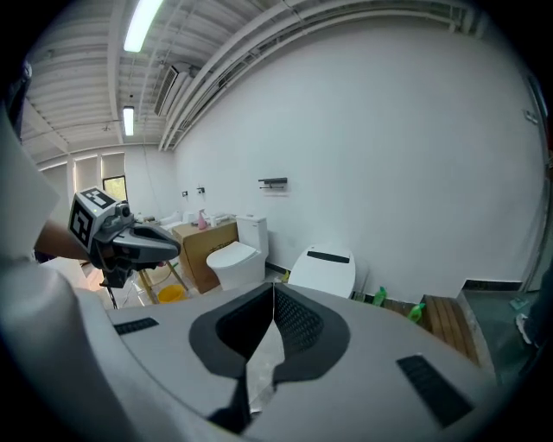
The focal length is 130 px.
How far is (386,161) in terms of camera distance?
0.689 m

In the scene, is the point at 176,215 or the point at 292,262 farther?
the point at 176,215

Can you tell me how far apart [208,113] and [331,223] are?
8.715ft

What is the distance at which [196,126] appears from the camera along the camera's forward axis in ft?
7.009

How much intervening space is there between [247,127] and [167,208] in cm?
391.4

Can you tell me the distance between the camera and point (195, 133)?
2.196 meters

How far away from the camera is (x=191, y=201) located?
2.926 meters

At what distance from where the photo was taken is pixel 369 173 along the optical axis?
2.570 feet

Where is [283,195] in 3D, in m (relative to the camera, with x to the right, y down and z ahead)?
(0.071, -0.241, 1.266)

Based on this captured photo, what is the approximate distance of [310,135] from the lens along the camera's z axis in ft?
3.172

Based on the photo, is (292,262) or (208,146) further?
(208,146)

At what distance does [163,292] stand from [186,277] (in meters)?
0.644

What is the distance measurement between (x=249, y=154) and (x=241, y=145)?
20.5cm

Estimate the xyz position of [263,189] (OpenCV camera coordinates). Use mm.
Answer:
(-148, -337, 1410)

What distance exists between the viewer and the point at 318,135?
93.1cm

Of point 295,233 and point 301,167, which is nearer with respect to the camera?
point 301,167

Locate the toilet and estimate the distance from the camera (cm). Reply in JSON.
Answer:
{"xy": [324, 269], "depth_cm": 79.7}

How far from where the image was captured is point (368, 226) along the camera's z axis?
86.1 centimetres
